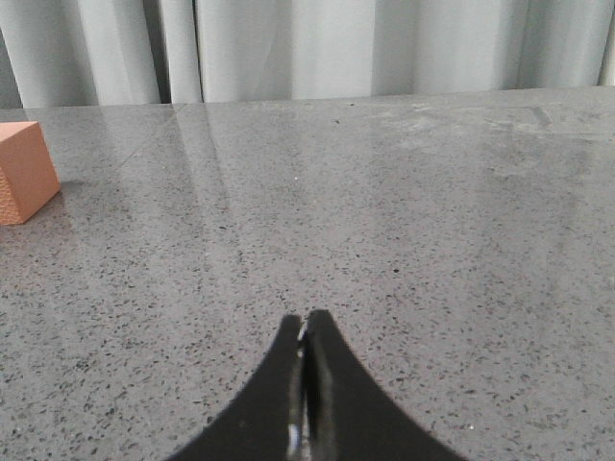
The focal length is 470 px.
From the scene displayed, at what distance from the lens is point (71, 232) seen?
1.106 feet

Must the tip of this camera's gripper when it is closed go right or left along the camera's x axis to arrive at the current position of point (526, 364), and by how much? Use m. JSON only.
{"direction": "right", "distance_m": 0.094}

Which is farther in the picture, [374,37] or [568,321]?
[374,37]

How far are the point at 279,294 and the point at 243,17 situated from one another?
0.465m

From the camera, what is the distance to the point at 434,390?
0.199 metres

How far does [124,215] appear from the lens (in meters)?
0.358

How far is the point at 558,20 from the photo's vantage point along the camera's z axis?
60.0cm

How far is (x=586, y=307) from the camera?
24.0 centimetres

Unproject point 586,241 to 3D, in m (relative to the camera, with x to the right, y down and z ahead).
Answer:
(0.174, 0.014, 0.294)

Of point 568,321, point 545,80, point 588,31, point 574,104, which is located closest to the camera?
point 568,321

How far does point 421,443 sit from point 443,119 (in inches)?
20.06

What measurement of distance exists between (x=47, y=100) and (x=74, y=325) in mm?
533

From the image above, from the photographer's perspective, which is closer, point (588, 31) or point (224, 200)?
point (224, 200)

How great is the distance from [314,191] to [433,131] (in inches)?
7.44

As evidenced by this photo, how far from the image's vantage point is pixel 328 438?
6.7 cm

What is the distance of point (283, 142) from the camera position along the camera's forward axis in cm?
49.3

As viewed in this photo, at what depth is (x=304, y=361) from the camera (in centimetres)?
9.0

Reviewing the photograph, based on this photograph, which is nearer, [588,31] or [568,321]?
[568,321]

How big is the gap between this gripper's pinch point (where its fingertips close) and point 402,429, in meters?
0.051

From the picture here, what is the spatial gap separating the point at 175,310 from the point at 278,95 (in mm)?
467

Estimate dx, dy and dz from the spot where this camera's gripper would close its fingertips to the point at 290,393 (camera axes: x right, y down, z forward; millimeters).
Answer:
(-5, -3, -38)

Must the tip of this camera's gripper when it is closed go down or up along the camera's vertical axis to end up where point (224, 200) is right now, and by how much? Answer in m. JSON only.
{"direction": "up", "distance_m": 0.047}

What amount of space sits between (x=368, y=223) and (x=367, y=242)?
0.088 ft

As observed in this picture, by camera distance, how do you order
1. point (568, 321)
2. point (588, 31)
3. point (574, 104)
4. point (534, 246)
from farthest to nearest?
point (588, 31)
point (574, 104)
point (534, 246)
point (568, 321)

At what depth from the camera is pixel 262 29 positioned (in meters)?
0.622

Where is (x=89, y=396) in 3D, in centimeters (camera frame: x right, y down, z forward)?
(-9.2, 7.6, 20.5)

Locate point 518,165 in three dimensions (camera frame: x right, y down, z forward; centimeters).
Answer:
(18.2, -4.6, 40.5)
